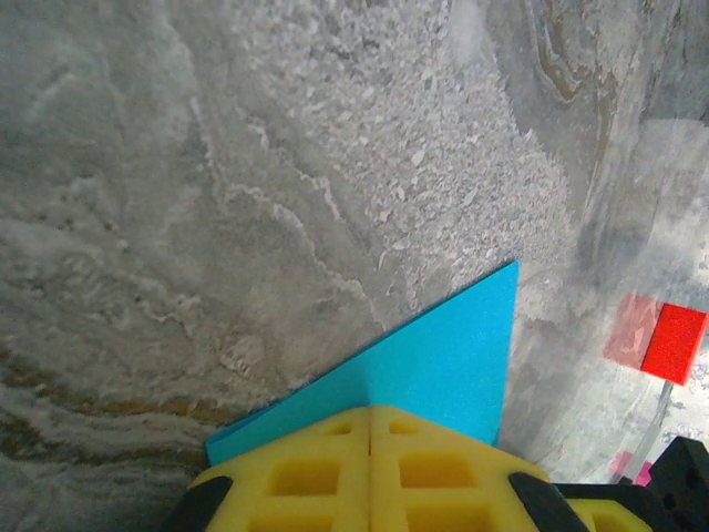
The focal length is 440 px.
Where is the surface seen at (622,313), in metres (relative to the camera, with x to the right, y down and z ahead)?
(0.153, 0.027, 0.252)

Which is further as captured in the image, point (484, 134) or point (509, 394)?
point (509, 394)

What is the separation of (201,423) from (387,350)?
4.1cm

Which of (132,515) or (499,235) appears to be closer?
(132,515)

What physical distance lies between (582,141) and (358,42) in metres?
0.105

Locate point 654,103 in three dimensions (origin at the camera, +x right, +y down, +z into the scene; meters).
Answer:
(0.131, -0.073, 0.192)

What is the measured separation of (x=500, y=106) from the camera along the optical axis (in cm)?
10.1

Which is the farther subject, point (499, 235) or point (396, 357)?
point (499, 235)

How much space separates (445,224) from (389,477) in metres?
0.055

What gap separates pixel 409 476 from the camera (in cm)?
7.1

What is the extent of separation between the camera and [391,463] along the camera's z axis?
0.219 ft

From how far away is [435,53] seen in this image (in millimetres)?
81

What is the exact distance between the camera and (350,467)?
6.6 centimetres

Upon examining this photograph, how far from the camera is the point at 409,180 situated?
8.5 centimetres

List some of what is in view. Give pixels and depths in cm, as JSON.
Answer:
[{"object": "paper", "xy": [443, 365], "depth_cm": 11.3}, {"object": "small red tag", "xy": [674, 340], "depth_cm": 34.6}]

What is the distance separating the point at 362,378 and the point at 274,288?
32 mm

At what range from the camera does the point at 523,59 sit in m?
0.103

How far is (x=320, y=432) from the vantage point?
77 mm
